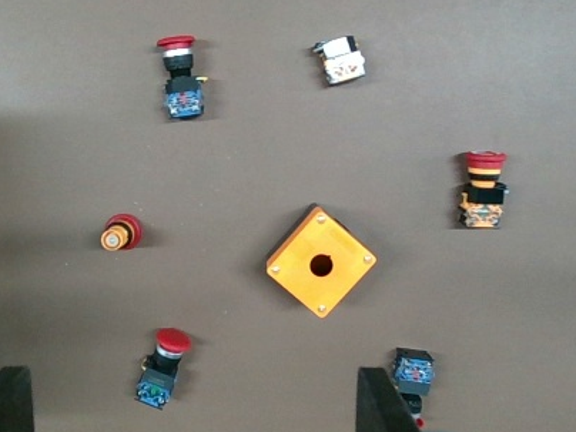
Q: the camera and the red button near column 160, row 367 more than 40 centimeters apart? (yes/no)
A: yes
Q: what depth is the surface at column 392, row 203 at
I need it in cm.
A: about 57.8 centimeters
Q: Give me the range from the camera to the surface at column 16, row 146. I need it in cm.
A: about 54.9 centimeters
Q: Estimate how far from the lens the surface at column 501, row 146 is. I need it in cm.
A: about 57.4 centimeters
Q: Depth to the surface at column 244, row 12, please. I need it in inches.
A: about 21.2 inches
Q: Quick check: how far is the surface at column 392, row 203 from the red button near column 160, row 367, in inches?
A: about 11.6 inches
